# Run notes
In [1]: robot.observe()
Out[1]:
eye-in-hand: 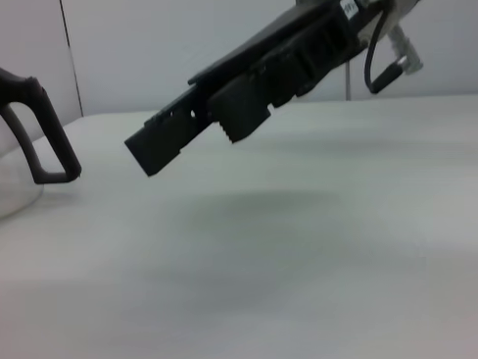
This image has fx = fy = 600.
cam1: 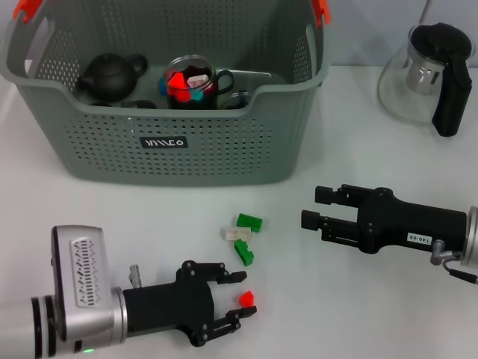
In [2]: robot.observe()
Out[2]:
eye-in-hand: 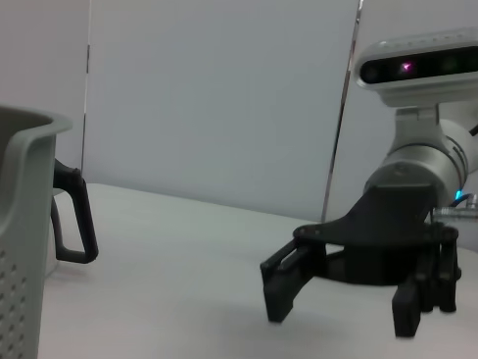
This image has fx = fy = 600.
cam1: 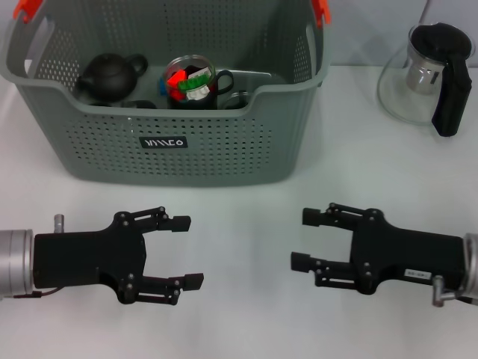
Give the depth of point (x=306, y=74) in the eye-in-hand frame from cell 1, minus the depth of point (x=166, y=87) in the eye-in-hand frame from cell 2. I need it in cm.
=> -65.7
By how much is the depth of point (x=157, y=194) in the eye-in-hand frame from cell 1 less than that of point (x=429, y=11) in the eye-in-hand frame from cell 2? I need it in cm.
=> 32.0
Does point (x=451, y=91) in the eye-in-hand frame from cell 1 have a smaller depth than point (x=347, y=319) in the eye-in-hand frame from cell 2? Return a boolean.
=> false
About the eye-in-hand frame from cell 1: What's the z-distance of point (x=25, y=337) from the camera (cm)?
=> 31.5
